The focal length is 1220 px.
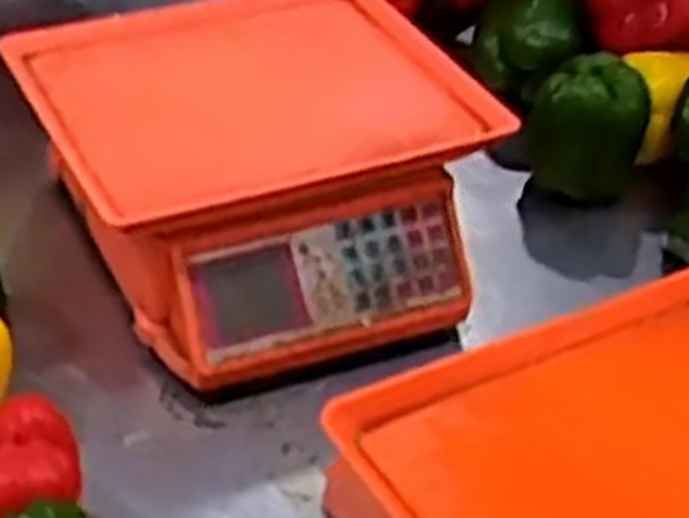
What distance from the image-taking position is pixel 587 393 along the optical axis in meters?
0.673

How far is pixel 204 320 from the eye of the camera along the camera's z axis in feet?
2.468

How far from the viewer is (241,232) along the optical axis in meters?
0.765

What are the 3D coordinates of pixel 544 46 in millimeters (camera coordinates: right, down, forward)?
(159, -170, 1014)

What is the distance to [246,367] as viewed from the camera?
0.772m

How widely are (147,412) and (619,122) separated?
0.421 m

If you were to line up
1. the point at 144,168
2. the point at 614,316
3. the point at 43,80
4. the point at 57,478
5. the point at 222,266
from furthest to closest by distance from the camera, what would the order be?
the point at 144,168, the point at 43,80, the point at 222,266, the point at 614,316, the point at 57,478

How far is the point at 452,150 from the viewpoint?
2.668 ft

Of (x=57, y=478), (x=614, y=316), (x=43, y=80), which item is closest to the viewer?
(x=57, y=478)

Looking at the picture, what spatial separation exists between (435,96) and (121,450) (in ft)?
1.119

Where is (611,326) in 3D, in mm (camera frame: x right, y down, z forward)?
(146, 38, 693)

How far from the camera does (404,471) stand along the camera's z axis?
60.3 centimetres

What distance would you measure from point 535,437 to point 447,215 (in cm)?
22.2

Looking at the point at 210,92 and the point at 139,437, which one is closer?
the point at 139,437

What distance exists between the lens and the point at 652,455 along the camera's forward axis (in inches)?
26.29

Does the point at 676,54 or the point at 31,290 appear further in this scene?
the point at 676,54

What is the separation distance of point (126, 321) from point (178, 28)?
218 mm

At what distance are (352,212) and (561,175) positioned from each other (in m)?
0.232

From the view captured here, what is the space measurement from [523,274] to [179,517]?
32.4cm

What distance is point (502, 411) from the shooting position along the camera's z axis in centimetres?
65.0

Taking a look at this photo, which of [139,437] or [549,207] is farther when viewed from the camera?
[549,207]

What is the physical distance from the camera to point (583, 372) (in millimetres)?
675

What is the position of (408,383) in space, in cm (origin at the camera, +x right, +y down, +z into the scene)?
(3.2, 6.4, 63.3)
